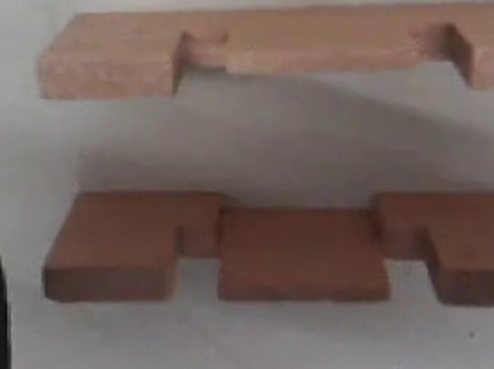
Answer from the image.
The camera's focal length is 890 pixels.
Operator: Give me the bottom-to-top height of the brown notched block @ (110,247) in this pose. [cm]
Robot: 2.4 centimetres.
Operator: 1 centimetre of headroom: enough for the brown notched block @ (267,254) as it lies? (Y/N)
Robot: N.
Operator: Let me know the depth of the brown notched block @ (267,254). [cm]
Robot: 13.8 centimetres.
